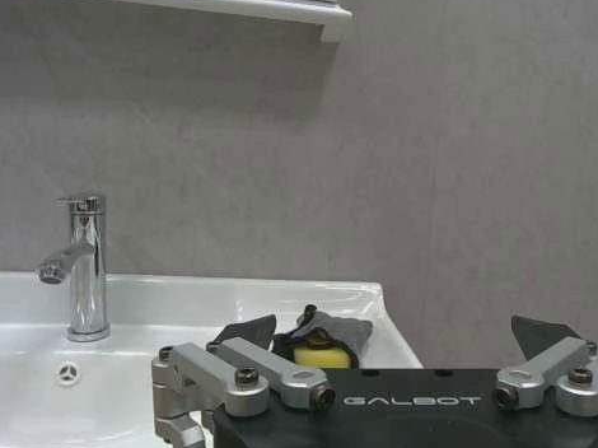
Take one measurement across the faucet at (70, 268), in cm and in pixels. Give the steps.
True size ≈ 18.6 cm
Opposite edges: (69, 198), (73, 340)
Size in the image = √((73 - 69)² + (340 - 198)²) = 142 px
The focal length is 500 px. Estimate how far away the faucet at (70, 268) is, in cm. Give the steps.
Distance from the camera = focal length × true size / size in the image = 500 × 18.6 / 142 = 65.5 cm
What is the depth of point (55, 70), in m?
0.67
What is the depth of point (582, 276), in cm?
83.7
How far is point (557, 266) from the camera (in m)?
0.83
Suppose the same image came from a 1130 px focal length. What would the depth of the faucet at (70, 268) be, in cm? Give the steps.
Distance from the camera = focal length × true size / size in the image = 1130 × 18.6 / 142 = 148.0 cm
